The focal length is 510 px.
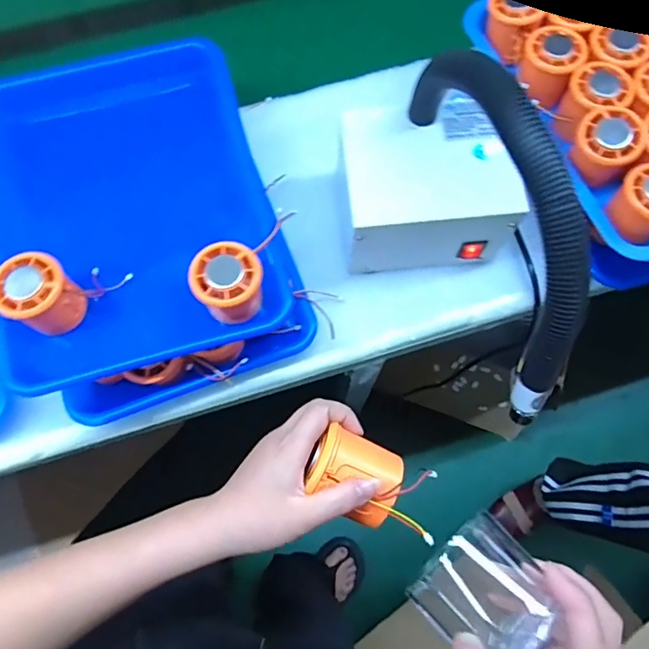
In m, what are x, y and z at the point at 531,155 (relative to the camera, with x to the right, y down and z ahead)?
(0.145, -0.118, 0.359)

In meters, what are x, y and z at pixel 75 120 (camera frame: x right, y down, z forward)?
(-0.243, -0.198, 0.499)

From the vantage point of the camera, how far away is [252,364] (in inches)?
19.10

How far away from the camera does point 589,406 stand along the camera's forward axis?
45.30 inches

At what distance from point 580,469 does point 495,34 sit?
31.48 inches

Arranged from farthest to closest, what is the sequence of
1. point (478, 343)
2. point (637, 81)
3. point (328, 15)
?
point (478, 343) → point (328, 15) → point (637, 81)

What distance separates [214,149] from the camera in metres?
0.512

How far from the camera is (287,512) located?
31.4 cm

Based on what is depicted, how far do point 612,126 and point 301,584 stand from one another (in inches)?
38.22

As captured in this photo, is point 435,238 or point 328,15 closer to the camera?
point 435,238

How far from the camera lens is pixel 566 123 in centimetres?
50.7

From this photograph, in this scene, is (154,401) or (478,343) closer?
(154,401)

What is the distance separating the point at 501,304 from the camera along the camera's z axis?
21.77 inches

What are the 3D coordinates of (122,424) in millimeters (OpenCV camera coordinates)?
(-196, 97, 498)

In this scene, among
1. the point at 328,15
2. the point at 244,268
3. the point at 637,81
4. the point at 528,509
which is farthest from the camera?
the point at 528,509

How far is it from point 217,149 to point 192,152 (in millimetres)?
25

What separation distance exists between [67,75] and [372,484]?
495 mm

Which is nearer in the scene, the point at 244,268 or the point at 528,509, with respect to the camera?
the point at 244,268

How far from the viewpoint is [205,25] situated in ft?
2.208

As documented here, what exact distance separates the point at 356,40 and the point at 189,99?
0.317 m

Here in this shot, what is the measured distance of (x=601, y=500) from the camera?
0.877 m

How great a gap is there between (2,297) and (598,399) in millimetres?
1196

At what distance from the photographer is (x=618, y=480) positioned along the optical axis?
0.858 m
